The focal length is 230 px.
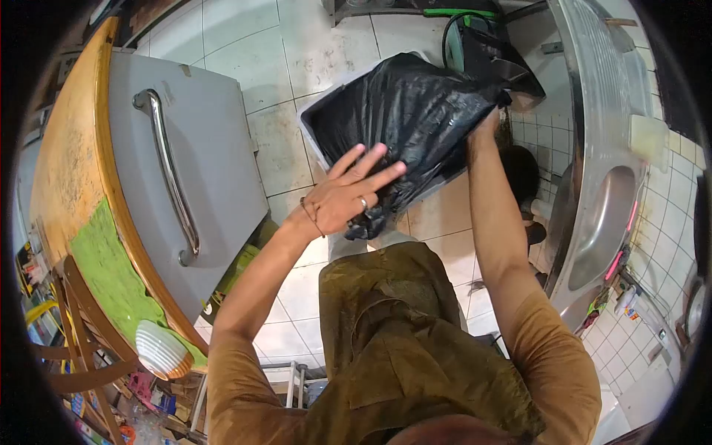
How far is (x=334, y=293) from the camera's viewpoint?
57.6 centimetres

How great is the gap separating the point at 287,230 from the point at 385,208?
149 mm

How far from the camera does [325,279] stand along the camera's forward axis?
627mm

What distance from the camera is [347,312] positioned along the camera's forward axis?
0.521 m

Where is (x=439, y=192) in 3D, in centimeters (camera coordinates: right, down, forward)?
(36.8, -16.7, 105.2)

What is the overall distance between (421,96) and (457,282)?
123.1 cm

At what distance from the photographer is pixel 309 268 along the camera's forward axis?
3.861ft

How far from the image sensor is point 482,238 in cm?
33.0

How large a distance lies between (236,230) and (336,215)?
1.343 feet

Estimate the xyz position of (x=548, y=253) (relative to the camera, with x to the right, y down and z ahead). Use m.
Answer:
(0.459, 0.065, 0.422)

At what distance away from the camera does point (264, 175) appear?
948mm

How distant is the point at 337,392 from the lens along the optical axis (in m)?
0.227

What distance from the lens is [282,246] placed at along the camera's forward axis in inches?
12.72

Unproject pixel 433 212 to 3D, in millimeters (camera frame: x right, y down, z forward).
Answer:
(345, -72, 1085)

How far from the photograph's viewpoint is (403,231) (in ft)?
3.617

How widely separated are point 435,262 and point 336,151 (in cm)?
42.9
